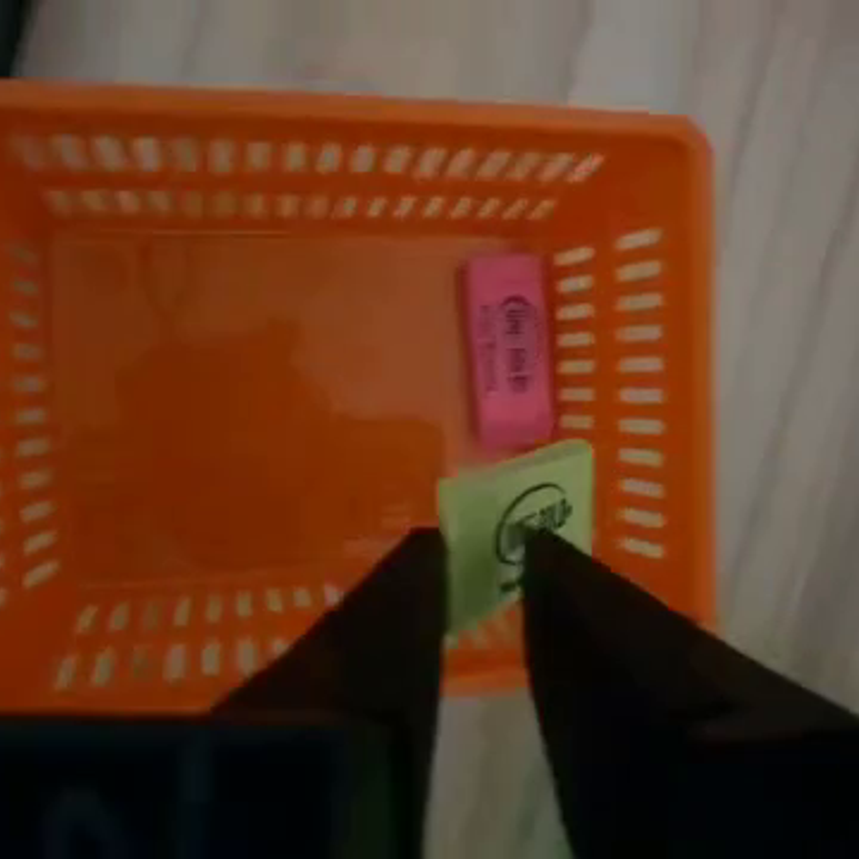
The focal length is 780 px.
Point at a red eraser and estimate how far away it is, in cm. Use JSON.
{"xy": [502, 275], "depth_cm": 19.5}
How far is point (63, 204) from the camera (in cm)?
16.2
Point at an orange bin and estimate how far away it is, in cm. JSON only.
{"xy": [168, 254], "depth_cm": 18.0}
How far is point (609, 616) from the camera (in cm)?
7.6
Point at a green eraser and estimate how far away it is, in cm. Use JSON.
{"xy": [528, 492], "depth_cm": 11.5}
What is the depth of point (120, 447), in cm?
18.3
